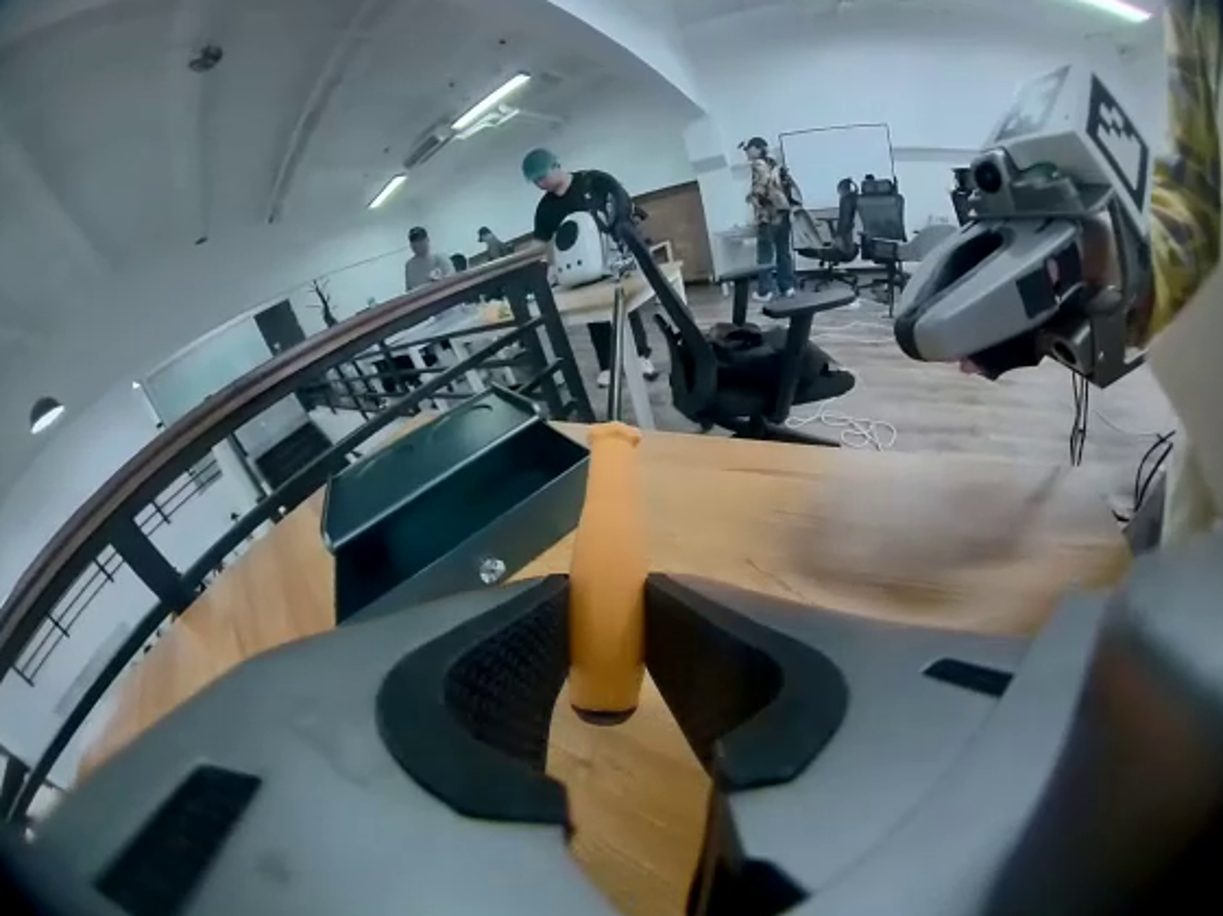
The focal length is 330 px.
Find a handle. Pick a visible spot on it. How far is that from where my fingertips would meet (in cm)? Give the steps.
Where the fingertips would meet: pixel (622, 567), depth ~ 11.0 cm
Handle: pixel (604, 568), depth ~ 9.9 cm
Forward = object depth - fingertip depth = 9.9 - 11.0 = -1.1 cm
Right of the fingertips ~ -0.6 cm
Down from the fingertips ~ -0.5 cm
Straight-line distance = sqrt(forward**2 + right**2 + down**2) = sqrt((-1.1)**2 + (-0.6)**2 + (-0.5)**2) = 1.3 cm
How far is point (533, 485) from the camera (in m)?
0.333
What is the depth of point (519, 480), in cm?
34.0
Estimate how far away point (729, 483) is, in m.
0.279
